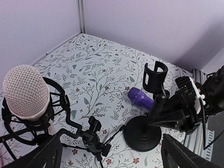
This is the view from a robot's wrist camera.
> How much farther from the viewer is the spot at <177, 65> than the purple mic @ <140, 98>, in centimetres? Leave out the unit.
22.5
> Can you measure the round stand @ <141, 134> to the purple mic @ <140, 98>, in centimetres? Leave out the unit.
11.2
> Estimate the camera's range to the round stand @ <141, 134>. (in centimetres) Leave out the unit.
30.7
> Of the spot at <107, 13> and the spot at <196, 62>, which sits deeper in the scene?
spot at <107, 13>
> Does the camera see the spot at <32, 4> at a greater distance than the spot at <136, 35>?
no
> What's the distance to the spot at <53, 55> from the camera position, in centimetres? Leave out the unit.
55.6
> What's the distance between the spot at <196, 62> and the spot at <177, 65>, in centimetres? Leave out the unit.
10.7
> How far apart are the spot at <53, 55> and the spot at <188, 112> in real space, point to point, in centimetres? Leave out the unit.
60.8
